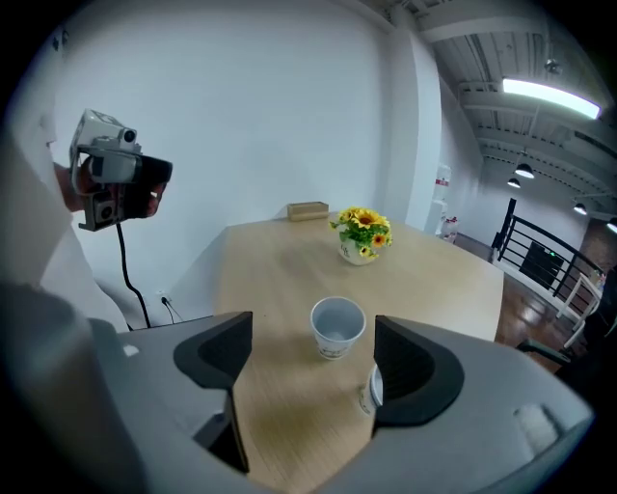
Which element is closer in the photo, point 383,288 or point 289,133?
point 383,288

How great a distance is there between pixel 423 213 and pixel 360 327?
5.038ft

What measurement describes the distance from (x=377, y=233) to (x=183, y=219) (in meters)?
0.90

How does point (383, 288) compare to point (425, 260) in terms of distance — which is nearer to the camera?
point (383, 288)

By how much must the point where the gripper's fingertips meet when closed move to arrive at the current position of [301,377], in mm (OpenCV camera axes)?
(-6, 144, 67)

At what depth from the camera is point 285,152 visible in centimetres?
72.8

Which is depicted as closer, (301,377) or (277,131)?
(301,377)

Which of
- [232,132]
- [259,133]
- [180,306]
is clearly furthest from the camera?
[180,306]

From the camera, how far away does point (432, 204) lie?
134.9 centimetres

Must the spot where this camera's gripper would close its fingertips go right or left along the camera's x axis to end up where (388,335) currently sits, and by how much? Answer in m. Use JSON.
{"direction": "right", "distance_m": 0.048}

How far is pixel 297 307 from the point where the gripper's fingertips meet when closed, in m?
0.21

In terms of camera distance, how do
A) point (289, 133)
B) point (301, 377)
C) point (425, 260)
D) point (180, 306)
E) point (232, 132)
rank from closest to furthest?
point (301, 377)
point (425, 260)
point (232, 132)
point (289, 133)
point (180, 306)

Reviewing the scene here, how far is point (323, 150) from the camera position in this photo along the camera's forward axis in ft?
2.67

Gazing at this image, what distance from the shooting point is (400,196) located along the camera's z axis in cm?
107.8

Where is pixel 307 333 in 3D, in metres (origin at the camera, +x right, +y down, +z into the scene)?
(-0.005, 0.160, 0.244)

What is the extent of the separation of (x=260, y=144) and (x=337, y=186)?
563 mm

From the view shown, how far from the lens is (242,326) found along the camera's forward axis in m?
0.07

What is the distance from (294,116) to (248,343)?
3.190 feet

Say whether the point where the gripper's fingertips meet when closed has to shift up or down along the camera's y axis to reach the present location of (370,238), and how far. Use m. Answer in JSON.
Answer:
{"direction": "up", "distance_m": 0.073}

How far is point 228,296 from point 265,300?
0.10 metres

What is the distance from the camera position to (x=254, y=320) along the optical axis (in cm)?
26.2

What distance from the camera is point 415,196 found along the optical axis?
1.04 metres

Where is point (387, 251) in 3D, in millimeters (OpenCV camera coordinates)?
(293, 20, 516)

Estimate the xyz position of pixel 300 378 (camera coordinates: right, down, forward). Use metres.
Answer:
(-0.014, 0.198, 0.173)

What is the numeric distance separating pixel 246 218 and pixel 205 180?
29.7 centimetres

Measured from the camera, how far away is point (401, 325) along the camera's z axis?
6.1 centimetres

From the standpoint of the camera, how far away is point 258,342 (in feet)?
0.73
